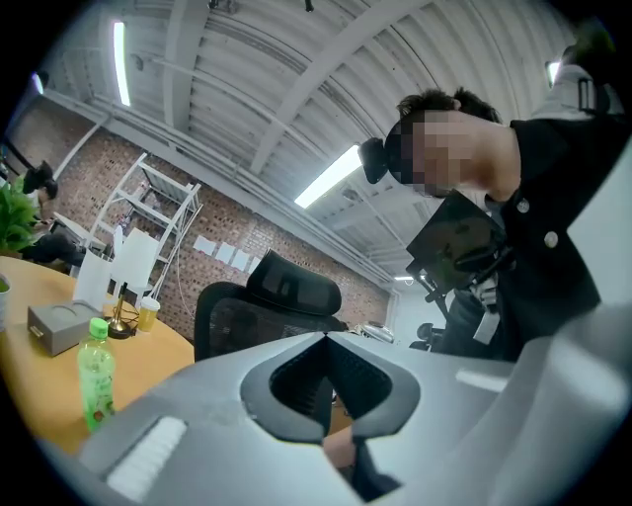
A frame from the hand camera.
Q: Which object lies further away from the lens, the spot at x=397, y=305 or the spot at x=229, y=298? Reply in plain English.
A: The spot at x=397, y=305 is the more distant one.
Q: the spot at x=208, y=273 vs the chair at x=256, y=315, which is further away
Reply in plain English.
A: The spot at x=208, y=273, it's more distant.
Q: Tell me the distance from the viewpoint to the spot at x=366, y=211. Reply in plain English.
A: The camera is 2.19 m from the spot at x=366, y=211.
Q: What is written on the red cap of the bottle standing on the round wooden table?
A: The bottle's cap is green, not red.
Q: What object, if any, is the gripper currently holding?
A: It does not appear to be holding anything.
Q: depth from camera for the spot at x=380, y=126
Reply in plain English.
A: Estimated at 1.23 m.
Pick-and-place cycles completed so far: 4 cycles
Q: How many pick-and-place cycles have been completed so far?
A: 4 cycles
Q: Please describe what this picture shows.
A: The picture shows a fisheye view of an office-like room with a brick wall, a white ladder, a black mesh chair, a wooden table bearing several items, and a person in dark clothing leaning in from the right.
